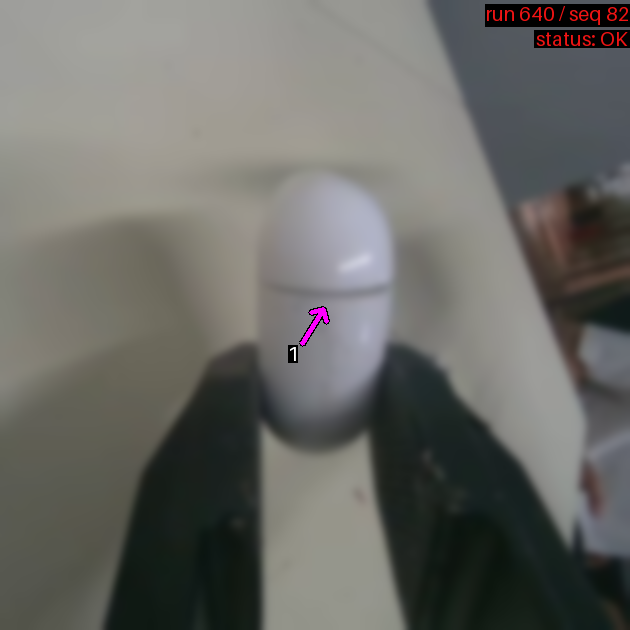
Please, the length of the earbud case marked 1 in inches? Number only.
2
